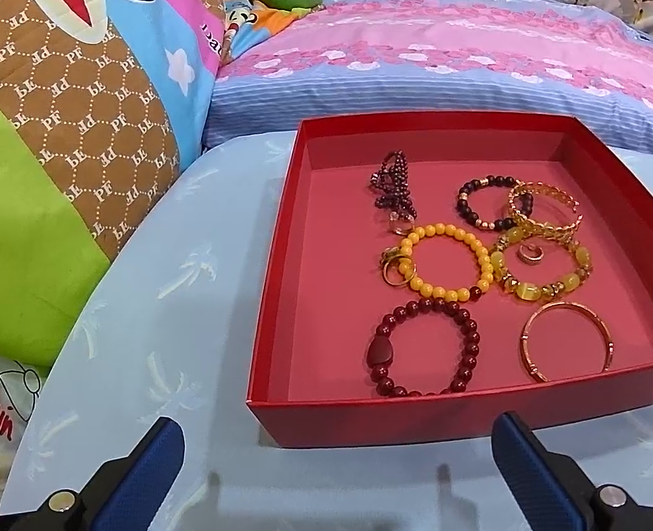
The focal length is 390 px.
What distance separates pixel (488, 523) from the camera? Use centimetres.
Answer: 12.7
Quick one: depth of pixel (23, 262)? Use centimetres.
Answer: 21.5
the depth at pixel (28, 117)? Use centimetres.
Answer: 21.7
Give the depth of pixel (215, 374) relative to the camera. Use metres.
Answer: 0.200
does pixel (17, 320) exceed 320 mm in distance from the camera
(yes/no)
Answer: no
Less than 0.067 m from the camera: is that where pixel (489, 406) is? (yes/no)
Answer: no
